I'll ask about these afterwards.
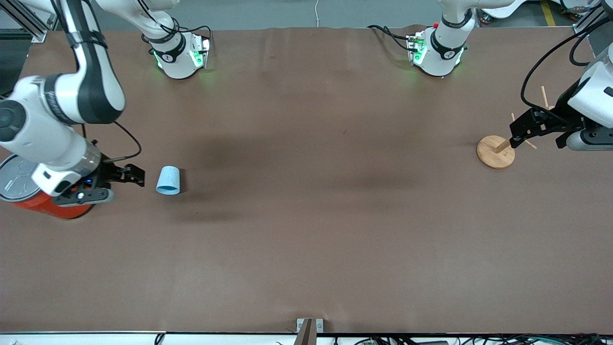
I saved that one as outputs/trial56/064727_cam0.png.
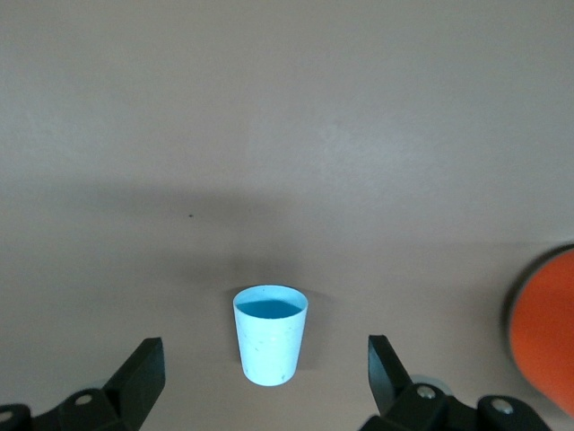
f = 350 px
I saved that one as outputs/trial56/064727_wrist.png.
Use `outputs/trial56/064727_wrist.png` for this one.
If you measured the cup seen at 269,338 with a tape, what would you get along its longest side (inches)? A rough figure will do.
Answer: 4
